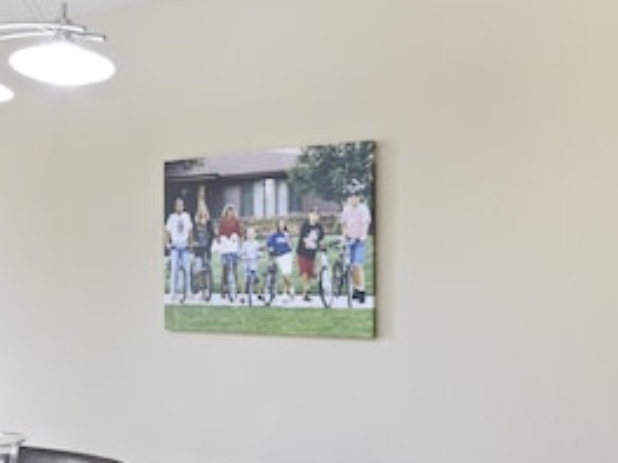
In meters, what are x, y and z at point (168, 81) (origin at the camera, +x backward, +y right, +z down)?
(-3.21, -0.63, -0.65)

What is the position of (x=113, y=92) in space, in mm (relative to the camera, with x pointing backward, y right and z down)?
(-3330, -905, -623)

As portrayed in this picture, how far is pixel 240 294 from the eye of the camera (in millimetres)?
2904

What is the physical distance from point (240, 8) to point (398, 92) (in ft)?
2.73

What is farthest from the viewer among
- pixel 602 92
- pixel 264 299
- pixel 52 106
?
pixel 52 106

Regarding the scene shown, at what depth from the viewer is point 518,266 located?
8.06ft

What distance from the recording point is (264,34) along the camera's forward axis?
3021mm

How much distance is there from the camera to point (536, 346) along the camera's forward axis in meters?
2.40

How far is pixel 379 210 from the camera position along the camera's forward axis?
106 inches

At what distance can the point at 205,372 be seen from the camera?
298 centimetres

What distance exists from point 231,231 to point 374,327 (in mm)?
745

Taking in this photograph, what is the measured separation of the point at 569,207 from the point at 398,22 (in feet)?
3.13

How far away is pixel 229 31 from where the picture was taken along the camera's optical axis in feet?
10.2

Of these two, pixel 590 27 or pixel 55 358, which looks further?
pixel 55 358

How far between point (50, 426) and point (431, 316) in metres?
1.98

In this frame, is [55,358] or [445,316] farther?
[55,358]

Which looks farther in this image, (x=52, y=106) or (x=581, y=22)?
(x=52, y=106)

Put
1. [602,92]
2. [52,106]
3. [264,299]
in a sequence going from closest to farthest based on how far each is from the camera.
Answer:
[602,92]
[264,299]
[52,106]

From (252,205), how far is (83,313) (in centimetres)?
105

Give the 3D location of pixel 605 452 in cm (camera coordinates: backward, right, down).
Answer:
(-227, 98, 74)

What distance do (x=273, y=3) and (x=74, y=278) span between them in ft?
5.08

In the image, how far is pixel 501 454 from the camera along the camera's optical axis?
2411mm

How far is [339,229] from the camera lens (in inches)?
108
